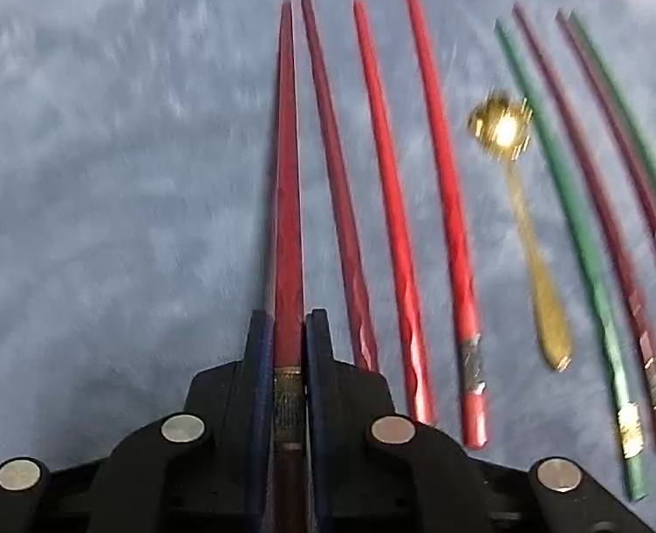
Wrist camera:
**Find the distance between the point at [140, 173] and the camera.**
Roughly 7.9 in.

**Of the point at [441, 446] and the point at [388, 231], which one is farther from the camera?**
The point at [388, 231].

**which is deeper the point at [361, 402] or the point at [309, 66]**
The point at [309, 66].

